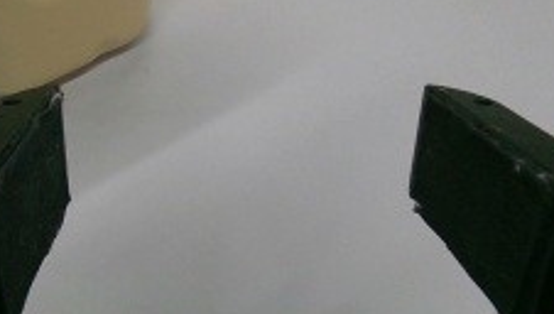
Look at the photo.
Question: Who is nearer to the camera, the spot at pixel (x=207, y=104) or the spot at pixel (x=285, y=278)?
Answer: The spot at pixel (x=285, y=278)

Question: Check the photo: how much farther is the spot at pixel (x=390, y=20) than the spot at pixel (x=116, y=114)?
Answer: 1.5 inches

Question: Distance of the spot at pixel (x=150, y=263) from the lens?
Answer: 6.9 inches

Question: Please tell me the depth of the spot at pixel (x=123, y=283) as seen from the camera.
Answer: 6.7 inches

Question: From where this photo was taken, how far away is the spot at pixel (x=84, y=175)?
Answer: 7.4 inches

Question: What's the distance between the spot at pixel (x=84, y=175) and the spot at pixel (x=116, y=114)?
Answer: 1.1 inches

